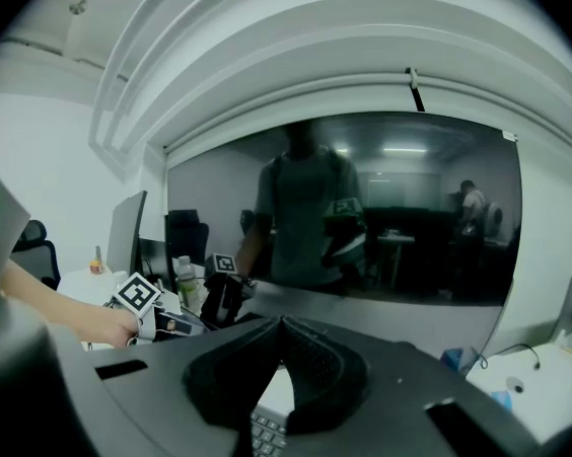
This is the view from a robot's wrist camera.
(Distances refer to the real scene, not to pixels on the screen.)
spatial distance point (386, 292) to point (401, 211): 0.091 metres
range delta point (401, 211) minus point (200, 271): -0.140 metres
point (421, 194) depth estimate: 0.126 metres
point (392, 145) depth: 0.136 metres
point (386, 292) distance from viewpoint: 0.146 metres
